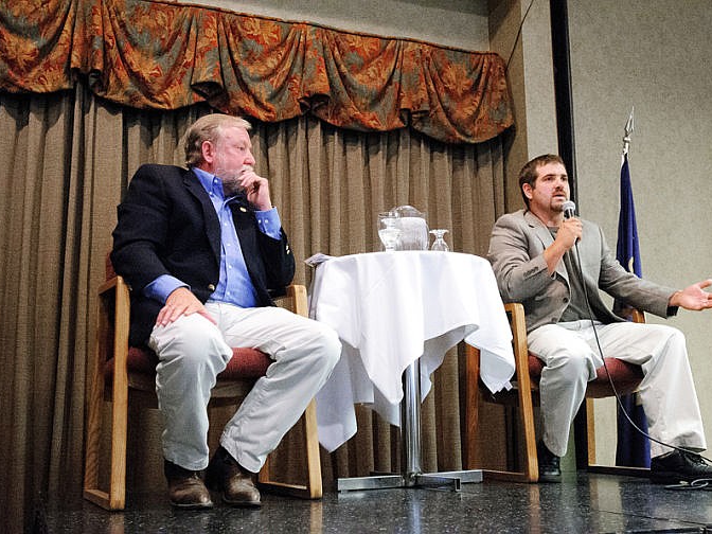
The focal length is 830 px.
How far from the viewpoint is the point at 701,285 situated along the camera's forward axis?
9.12 feet

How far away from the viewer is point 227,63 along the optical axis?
3350 millimetres

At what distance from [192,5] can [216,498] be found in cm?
204

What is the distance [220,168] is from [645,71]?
7.21 feet

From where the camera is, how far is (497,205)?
3.82 m

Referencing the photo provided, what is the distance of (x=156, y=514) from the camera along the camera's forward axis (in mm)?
1902

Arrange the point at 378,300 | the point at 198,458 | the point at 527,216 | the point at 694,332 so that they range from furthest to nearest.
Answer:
the point at 694,332, the point at 527,216, the point at 378,300, the point at 198,458

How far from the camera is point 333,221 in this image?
3492 millimetres

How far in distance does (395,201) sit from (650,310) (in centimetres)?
120

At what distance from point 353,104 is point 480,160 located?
26.6 inches

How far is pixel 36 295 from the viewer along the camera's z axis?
3.03 m

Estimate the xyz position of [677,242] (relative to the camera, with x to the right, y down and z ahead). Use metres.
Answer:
(1.40, -0.11, 3.63)

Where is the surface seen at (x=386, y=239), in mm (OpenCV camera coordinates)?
(97, -86, 2660)

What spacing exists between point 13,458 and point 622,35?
308 cm

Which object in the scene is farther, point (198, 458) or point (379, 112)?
point (379, 112)

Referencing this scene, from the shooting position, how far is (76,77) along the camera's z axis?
10.3 feet

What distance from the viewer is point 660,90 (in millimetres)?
3727

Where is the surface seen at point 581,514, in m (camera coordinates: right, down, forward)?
(0.48, 0.52, 1.76)

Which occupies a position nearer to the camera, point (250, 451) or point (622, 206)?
point (250, 451)

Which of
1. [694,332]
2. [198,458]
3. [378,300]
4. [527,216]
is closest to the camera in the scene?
[198,458]

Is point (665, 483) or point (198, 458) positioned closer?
point (198, 458)

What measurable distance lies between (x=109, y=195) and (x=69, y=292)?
0.40 meters

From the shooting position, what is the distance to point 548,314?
2872mm
